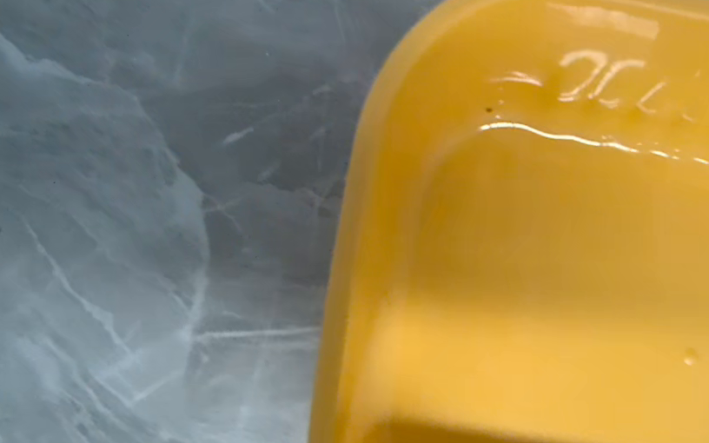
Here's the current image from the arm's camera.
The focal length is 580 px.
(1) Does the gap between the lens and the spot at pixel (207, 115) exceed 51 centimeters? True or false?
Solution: false
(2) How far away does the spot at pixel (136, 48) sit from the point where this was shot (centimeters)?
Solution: 22.0 centimeters
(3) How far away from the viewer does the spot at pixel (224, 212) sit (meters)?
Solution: 0.210 meters
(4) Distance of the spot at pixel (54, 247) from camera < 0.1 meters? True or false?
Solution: false
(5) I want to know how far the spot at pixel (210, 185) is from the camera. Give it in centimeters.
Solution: 21.2 centimeters
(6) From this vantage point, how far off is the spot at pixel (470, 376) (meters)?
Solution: 0.193 meters
